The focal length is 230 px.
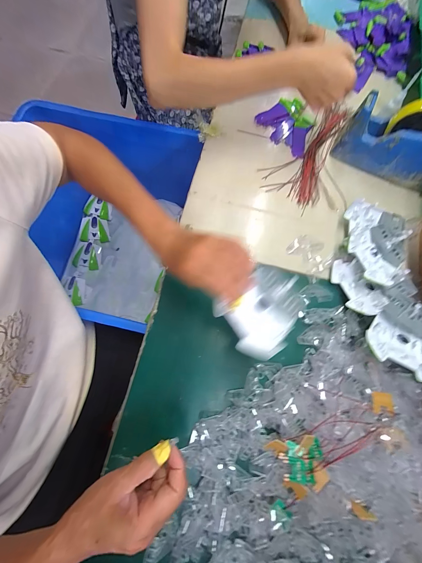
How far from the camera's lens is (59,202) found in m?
0.78

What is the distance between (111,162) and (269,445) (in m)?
0.45

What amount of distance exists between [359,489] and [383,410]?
0.323 feet

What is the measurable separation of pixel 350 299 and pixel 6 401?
486 mm

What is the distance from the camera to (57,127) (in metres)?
0.32

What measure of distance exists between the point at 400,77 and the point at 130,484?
35.06 inches

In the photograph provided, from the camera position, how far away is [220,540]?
0.948 feet

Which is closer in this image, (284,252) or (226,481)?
(226,481)

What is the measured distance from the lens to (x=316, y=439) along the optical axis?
29.9cm

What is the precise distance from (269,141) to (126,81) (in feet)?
1.33

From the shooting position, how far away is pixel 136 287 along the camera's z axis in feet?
2.52

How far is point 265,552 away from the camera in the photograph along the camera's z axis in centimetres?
28.6

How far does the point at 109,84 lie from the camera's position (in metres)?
1.61

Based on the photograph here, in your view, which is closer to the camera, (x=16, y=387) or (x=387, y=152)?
(x=16, y=387)

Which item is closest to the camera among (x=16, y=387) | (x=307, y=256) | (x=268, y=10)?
(x=16, y=387)

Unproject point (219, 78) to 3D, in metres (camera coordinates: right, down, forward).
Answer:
(0.014, -0.328, 0.374)

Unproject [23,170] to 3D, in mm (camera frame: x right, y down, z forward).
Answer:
(-214, -126, 264)

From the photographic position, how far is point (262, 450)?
317 millimetres

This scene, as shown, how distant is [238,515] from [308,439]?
0.425 ft

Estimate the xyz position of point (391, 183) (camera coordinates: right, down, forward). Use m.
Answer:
(0.355, -0.191, 0.454)

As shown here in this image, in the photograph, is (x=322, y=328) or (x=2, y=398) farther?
(x=322, y=328)

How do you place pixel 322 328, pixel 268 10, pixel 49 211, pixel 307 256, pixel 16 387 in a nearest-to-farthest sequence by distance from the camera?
pixel 16 387 → pixel 322 328 → pixel 307 256 → pixel 268 10 → pixel 49 211

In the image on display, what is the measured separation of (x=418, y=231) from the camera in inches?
16.71
